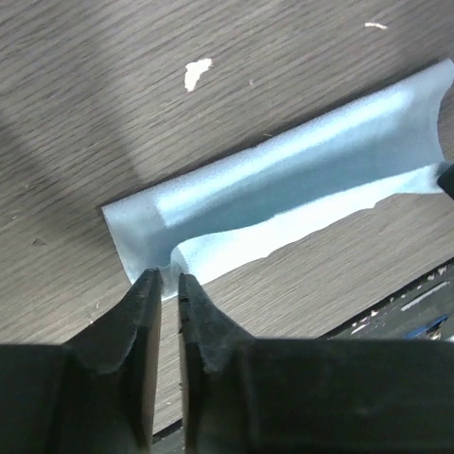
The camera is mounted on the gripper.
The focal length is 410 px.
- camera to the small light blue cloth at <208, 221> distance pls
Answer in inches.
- 6.1 in
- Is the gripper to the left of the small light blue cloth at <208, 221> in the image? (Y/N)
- Y
